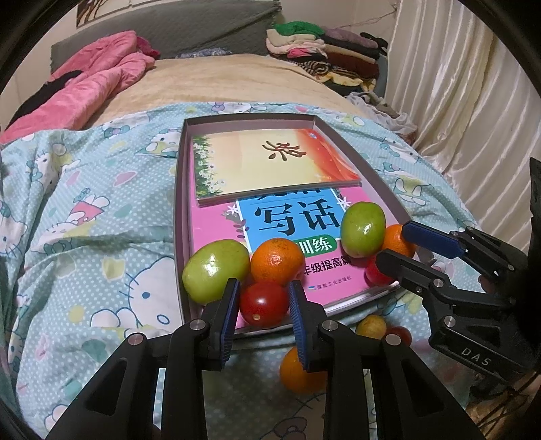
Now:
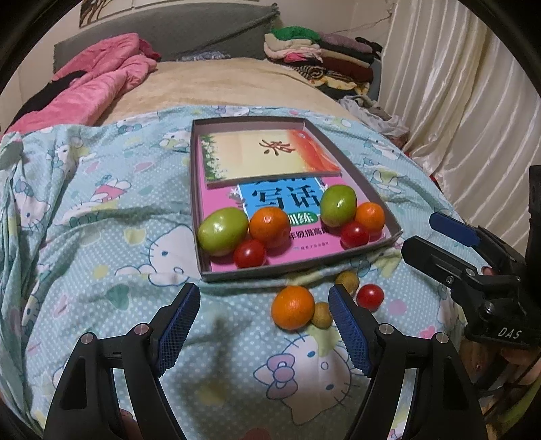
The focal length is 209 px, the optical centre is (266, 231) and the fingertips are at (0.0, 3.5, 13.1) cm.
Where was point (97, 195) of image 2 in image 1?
[73, 214]
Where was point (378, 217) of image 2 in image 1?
[410, 244]
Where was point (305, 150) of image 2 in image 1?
[318, 154]
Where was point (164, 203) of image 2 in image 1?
[143, 228]
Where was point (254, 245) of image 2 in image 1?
[260, 292]
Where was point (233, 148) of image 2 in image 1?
[232, 152]
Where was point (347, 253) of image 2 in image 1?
[375, 294]
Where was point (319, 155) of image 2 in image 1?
[334, 160]
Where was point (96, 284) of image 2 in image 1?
[70, 334]
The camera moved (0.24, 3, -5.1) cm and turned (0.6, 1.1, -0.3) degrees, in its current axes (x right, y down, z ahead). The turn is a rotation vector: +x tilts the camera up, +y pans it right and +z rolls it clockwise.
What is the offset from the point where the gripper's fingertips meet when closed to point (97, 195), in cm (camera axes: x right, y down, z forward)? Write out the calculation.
Match in image 1: (73, 214)
Lens distortion: too large to triangulate
Depth ≈ 20.9 cm
Right of the camera ≈ -22.7 cm
Down from the camera ≈ -4.9 cm
From the fingertips = (right, down, depth) - fingertips = (-22.7, -4.9, 20.9) - (0.0, 3.5, 13.1) = (-22.7, -8.4, 7.8) cm
Between the fingers? no
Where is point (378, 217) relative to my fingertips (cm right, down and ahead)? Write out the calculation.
Match in image 1: (410, 244)
Lens distortion: too large to triangulate
Depth ≈ 21.3 cm
Right of the camera ≈ 12.8 cm
Down from the camera ≈ -1.6 cm
From the fingertips = (right, down, depth) - fingertips = (12.8, -1.6, 21.3) - (0.0, 3.5, 13.1) = (12.8, -5.1, 8.2) cm
Between the fingers? no
